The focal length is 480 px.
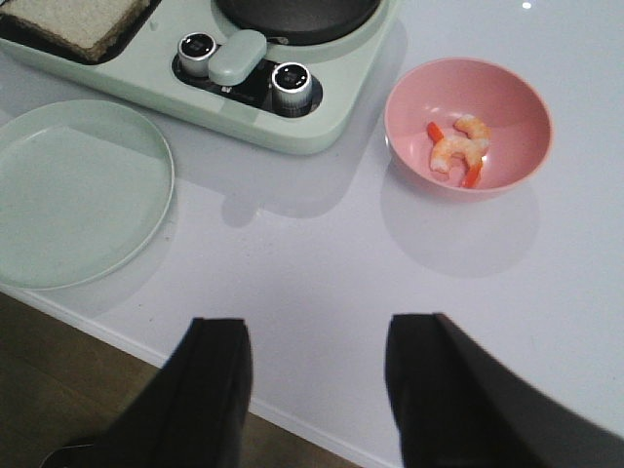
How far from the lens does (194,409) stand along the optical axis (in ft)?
0.267

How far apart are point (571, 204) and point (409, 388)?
39.7cm

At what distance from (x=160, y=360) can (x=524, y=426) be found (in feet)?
1.110

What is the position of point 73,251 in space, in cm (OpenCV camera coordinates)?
(-19.4, 2.3, 40.0)

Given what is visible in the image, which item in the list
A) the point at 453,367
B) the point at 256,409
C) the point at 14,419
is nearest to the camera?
the point at 453,367

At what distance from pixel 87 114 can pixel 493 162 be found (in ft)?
1.227

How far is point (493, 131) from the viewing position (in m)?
0.437

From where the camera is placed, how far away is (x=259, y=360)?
0.369 m

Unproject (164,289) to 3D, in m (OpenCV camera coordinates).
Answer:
(-0.118, 0.054, 0.392)

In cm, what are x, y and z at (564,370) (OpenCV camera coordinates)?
(19.2, 11.2, 36.5)

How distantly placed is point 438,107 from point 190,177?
0.235 meters

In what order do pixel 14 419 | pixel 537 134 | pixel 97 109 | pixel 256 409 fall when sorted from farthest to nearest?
pixel 14 419 → pixel 97 109 → pixel 537 134 → pixel 256 409

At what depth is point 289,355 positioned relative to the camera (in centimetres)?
37.1

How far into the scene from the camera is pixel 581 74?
0.486m

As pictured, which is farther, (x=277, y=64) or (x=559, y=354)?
(x=277, y=64)

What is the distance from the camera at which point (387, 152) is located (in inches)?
17.65

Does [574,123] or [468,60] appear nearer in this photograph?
[468,60]

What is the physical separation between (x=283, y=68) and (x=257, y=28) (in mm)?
57

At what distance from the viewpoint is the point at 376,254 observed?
1.331 feet

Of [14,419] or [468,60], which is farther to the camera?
[14,419]

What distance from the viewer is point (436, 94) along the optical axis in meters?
0.433

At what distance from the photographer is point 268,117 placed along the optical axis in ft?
1.279

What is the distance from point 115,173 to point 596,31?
0.509 meters
